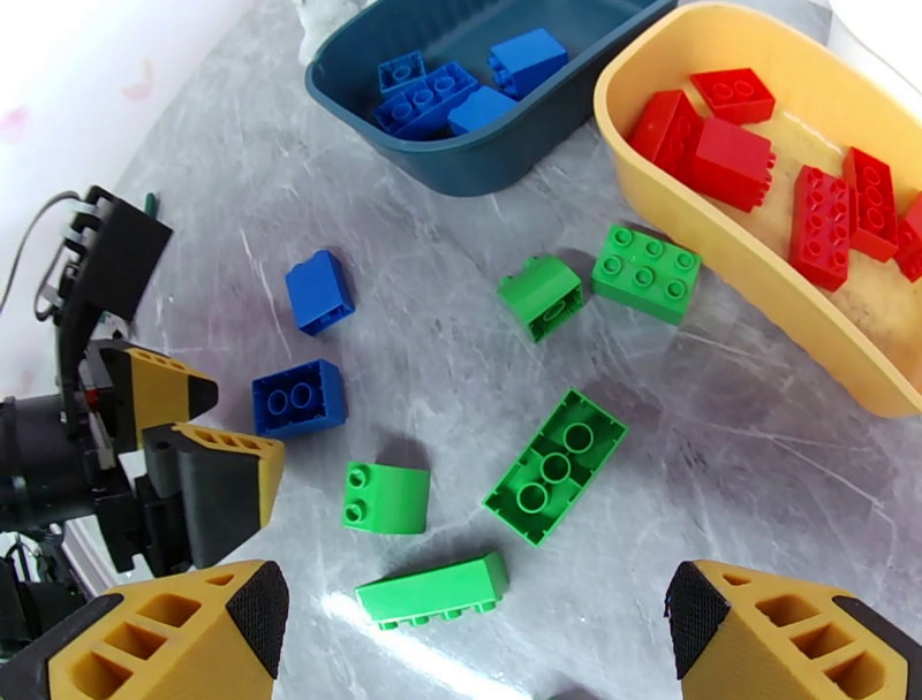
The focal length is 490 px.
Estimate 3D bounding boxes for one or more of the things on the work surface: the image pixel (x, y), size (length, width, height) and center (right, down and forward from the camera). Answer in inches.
green toy brick: [536, 493]; [2.6, 1.3, 0.8]; [1.7, 2.1, 8.2] in
green toy brick: [378, 499]; [1.2, 1.2, 1.3]; [-1.3, 2.8, 8.7] in
green toy brick: [546, 293]; [1.3, 1.1, 1.2]; [1.5, -1.0, 8.9] in
green toy brick: [648, 274]; [1.9, 1.4, 0.9]; [3.5, -1.4, 8.7] in

